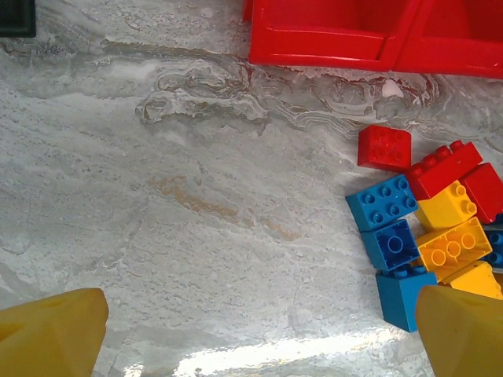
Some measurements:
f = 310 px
For someone standing behind the camera and looking the same way, is the blue brick at (x=390, y=245) to their right or left? right
If you faced the camera, which of your ears, right or left, would be nearer to the blue lego at (x=388, y=200)? left
A hand reaching in from which edge of the photo is more likely to knock the blue lego at (x=388, y=200), left or right? right
